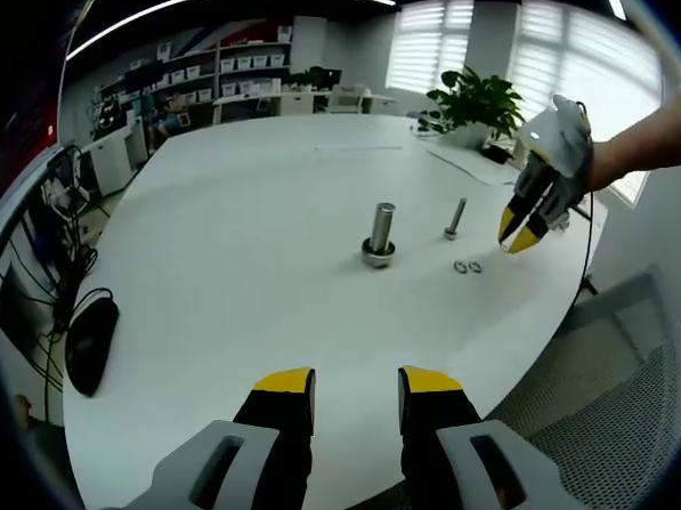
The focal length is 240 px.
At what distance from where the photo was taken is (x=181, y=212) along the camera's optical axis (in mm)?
325

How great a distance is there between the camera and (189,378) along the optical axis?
15.0cm

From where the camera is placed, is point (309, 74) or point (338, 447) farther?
point (309, 74)

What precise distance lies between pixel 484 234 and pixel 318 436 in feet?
1.163

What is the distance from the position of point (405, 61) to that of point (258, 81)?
127.65 inches

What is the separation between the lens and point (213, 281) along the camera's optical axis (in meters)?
0.230

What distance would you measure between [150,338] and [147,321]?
2.2 centimetres

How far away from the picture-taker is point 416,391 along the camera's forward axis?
8.2 centimetres

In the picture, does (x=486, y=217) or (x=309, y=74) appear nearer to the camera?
(x=486, y=217)

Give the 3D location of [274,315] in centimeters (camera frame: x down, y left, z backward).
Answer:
(5.4, 6.0, -20.7)

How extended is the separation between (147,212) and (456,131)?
40.20 inches

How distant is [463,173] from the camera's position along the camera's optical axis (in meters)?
0.542

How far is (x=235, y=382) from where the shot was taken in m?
0.155

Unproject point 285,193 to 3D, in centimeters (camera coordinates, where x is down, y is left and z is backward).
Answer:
(-10.0, 8.9, -37.6)

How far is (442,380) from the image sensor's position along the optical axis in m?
0.087

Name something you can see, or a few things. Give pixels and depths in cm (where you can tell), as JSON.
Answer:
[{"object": "washers", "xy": [467, 267], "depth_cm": 27.2}, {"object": "stud", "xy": [378, 234], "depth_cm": 24.0}, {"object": "black mouse", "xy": [86, 341]}, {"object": "potted plant", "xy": [472, 103], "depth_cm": 71.2}]

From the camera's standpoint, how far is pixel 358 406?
0.494ft

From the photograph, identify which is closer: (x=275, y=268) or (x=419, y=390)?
(x=419, y=390)
